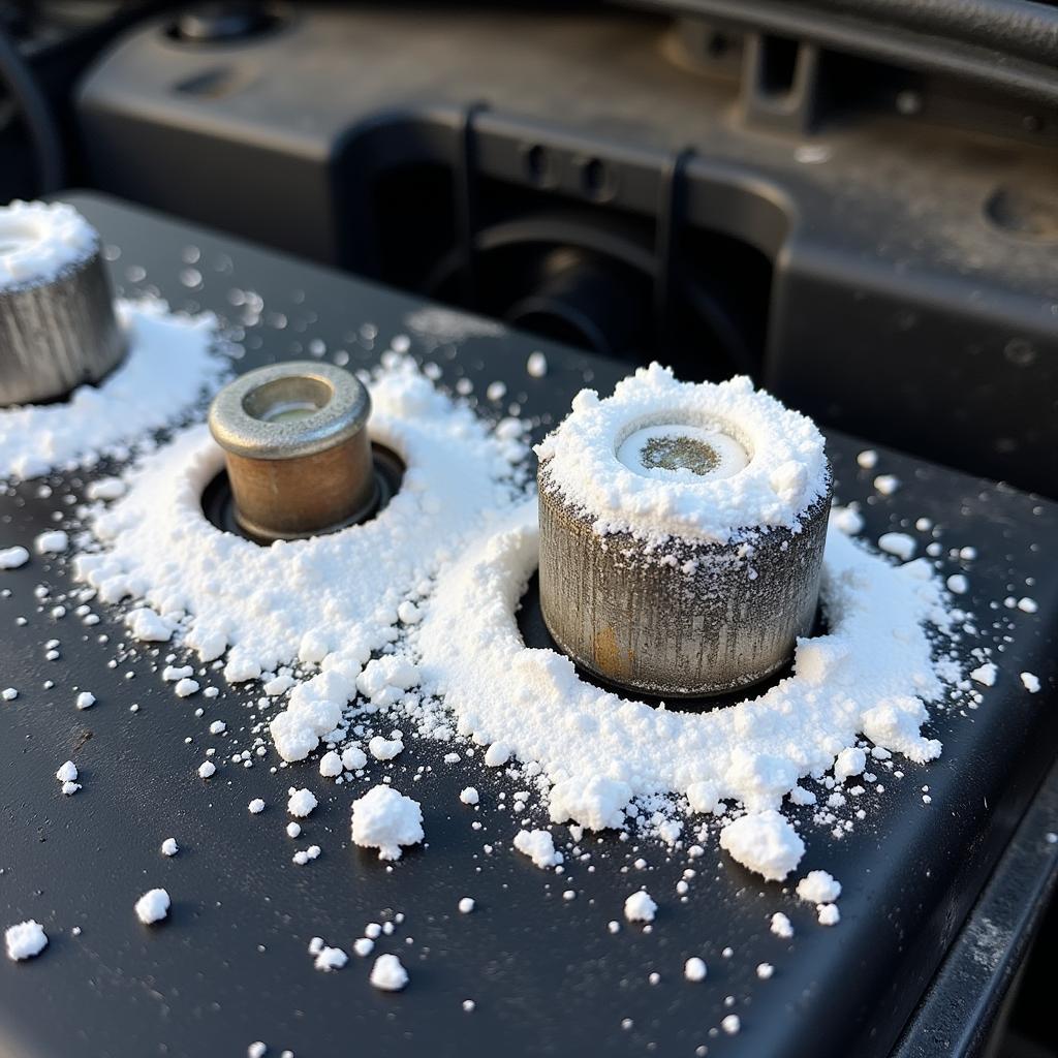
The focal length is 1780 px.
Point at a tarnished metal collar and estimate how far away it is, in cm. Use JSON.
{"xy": [290, 411], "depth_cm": 13.5}
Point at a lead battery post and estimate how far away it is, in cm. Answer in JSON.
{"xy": [680, 533], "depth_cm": 11.3}
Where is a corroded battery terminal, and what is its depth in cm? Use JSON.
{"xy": [297, 449], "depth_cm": 12.7}
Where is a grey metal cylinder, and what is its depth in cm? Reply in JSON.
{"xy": [678, 600], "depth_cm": 11.4}
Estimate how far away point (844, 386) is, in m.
0.15
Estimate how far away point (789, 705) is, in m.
0.12
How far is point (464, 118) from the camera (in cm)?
17.3
